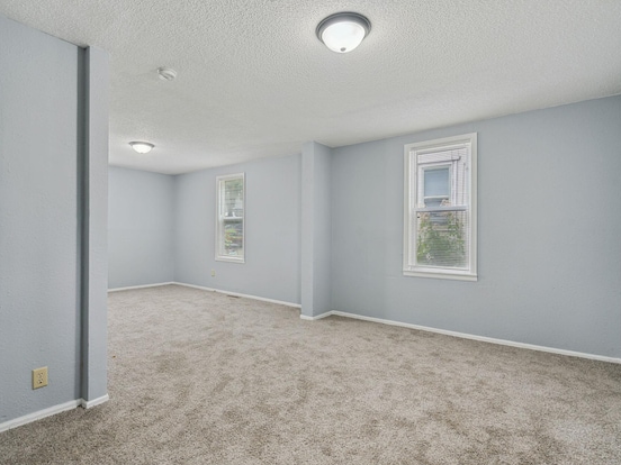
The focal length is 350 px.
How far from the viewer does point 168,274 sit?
23.9ft

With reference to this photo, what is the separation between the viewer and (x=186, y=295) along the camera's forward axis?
606 cm

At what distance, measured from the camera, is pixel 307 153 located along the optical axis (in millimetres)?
4768

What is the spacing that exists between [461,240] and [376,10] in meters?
2.83

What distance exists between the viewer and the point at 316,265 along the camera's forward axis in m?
4.76

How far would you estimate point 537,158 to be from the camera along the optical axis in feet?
11.9

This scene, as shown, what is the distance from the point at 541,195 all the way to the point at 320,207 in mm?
2498

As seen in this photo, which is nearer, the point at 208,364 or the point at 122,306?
the point at 208,364

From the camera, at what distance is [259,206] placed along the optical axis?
5.96m

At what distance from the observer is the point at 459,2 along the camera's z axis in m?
1.93

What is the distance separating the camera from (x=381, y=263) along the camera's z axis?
4595 mm

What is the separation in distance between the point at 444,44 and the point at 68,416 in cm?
340

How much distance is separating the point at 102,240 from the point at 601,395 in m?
3.69

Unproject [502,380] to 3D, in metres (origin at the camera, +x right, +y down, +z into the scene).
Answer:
(1.52, 1.18, 2.87)

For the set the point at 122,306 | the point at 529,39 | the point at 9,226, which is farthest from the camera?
the point at 122,306

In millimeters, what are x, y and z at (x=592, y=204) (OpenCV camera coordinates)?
(2591, -254, 3363)

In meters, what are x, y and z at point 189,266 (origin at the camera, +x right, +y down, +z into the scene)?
(-2.50, 0.71, 7.07)

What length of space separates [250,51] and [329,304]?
3.53 meters

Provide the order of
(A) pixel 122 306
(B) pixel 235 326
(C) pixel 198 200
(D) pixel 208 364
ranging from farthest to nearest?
(C) pixel 198 200 > (A) pixel 122 306 > (B) pixel 235 326 > (D) pixel 208 364

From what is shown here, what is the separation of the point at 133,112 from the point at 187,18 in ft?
6.30

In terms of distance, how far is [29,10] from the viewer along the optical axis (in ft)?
6.21

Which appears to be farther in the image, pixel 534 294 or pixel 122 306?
pixel 122 306
